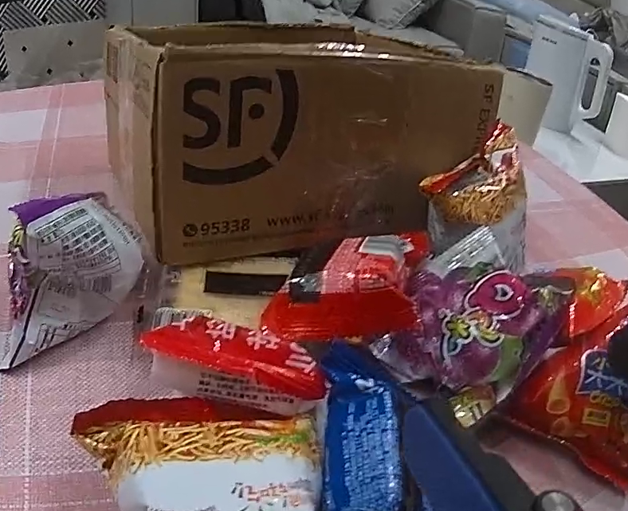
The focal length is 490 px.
is the crumpled purple-and-silver bag at (69, 274) further away than 100 mm from cam
True or false? True.
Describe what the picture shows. An open cardboard box stands on a pink checked tablecloth, with colourful snack packets scattered in front of it and a white jug in the background.
how far away is the glossy blue packet at (372, 473) from the camera in this shot
I need it in mm. No need to be exact. 150
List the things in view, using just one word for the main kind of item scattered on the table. Snacks
More than 500 mm between the camera and the corrugated cardboard box at (292, 139)? True or false? False.
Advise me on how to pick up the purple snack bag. Grip it gently by a sealed edge so that the contents aren't crushed.
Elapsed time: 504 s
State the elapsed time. 504 seconds
